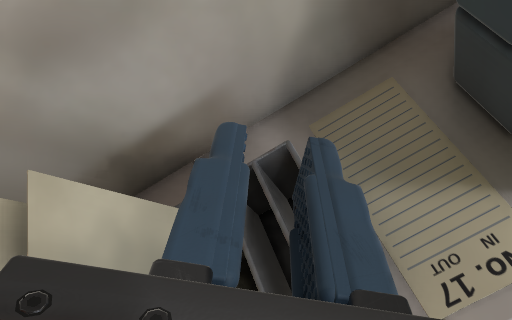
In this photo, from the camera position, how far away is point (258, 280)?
0.235 m

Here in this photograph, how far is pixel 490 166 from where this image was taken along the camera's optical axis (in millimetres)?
282

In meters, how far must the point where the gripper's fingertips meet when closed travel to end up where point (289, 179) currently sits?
0.159

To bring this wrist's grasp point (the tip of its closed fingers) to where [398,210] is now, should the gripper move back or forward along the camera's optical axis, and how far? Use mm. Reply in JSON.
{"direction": "forward", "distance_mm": 138}

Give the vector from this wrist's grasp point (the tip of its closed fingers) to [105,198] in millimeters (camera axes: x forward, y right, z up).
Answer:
(69, -91, -21)

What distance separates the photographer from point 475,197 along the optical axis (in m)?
0.275

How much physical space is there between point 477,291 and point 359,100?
0.176 meters

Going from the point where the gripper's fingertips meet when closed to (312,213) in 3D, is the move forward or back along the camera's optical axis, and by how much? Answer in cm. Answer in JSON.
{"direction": "back", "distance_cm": 4.6}

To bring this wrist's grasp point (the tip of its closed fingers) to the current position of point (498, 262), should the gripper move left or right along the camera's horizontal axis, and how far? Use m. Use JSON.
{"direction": "right", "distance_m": 0.149}

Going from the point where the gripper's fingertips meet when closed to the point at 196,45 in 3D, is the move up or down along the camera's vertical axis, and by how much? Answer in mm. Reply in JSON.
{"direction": "up", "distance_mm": 88}

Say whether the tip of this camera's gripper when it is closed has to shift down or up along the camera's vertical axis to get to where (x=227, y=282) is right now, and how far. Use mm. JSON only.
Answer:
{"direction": "down", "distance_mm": 25}

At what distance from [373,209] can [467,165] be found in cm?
7.4

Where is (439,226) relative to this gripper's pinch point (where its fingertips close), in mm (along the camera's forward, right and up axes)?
(122, 122, -46)

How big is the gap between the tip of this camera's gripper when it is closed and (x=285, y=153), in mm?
130

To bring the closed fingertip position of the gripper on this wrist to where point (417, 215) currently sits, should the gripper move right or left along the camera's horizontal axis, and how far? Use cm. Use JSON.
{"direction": "right", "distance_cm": 11.1}

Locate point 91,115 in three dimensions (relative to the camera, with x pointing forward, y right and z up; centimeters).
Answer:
(31.3, -13.1, 3.5)

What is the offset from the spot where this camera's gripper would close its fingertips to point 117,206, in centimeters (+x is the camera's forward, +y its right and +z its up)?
(7.2, -8.5, -2.6)

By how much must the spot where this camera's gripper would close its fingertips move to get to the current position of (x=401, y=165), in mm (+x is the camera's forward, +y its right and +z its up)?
(154, 107, -4)

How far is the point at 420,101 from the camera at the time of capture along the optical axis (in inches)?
12.92
